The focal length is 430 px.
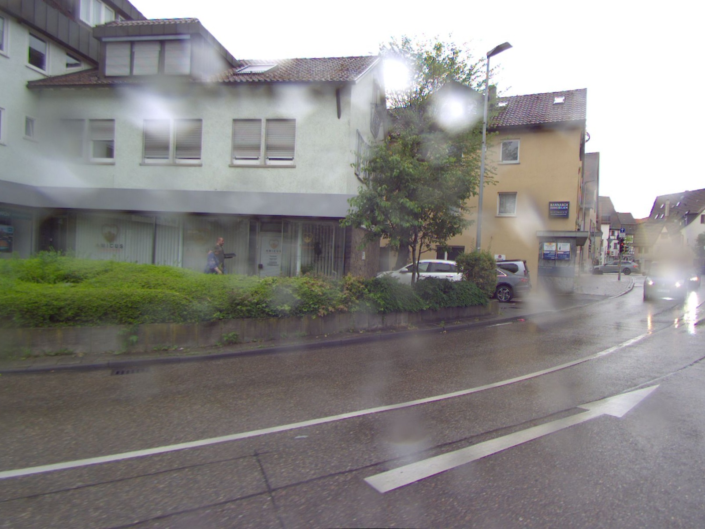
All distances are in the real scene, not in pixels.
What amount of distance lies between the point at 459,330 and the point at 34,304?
30.3 feet

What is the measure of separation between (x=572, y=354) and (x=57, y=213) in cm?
1741

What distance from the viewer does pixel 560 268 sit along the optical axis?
22351 millimetres

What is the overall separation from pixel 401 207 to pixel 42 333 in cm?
730

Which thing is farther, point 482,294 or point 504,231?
point 504,231

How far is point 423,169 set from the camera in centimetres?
1109

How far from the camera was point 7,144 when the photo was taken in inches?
596

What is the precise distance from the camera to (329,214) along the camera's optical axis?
13.8 m

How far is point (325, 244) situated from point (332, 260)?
59 centimetres

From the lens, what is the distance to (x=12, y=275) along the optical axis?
25.5ft

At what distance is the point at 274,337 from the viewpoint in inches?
338

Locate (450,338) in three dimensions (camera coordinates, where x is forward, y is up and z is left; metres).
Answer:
(11.47, -1.90, -2.63)

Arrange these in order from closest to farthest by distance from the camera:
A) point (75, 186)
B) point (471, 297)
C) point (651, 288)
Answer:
point (471, 297) → point (75, 186) → point (651, 288)

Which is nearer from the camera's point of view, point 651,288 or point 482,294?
point 482,294

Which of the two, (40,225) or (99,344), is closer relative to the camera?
(99,344)

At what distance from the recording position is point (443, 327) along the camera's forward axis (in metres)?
10.7

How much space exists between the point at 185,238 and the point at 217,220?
130cm

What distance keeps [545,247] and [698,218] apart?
2137 inches

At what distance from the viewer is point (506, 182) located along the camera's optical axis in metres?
23.7

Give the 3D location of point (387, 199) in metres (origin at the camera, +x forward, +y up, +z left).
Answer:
(10.16, 1.45, -0.84)

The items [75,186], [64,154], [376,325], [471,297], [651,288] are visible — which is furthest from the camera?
[651,288]

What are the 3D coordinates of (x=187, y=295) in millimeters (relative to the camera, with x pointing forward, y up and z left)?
(8093, -539, 2996)

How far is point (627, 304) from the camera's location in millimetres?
16536
